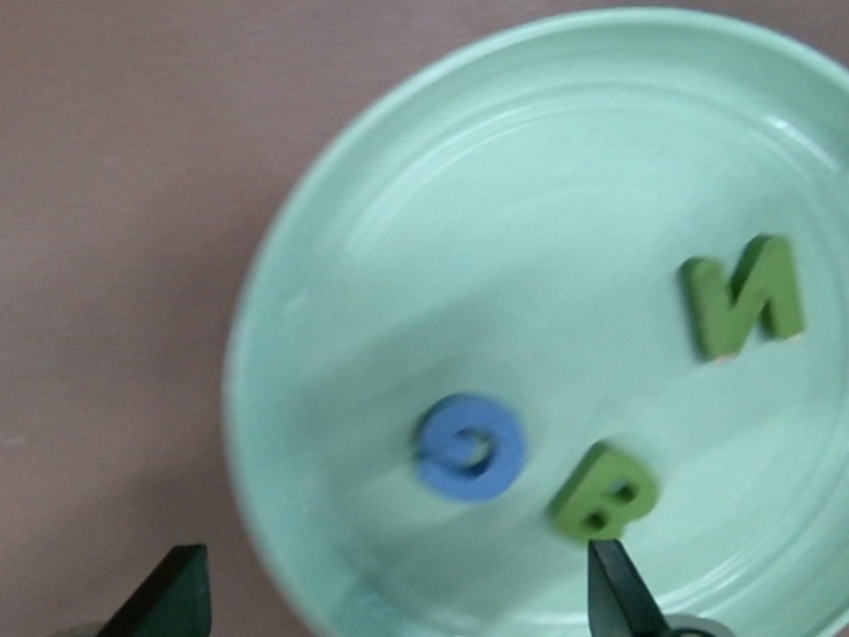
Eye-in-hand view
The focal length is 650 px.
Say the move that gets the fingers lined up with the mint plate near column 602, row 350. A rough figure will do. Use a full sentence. In the wrist camera view, aligning the jaws with the mint plate takes a move of 58 mm right and 48 mm up.
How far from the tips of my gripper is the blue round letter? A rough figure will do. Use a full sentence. The gap from the gripper tips to the blue round letter is around 37 mm.
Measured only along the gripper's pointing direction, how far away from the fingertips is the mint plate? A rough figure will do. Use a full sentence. Measured along the approach axis, the fingertips are short of the mint plate by 27 mm.
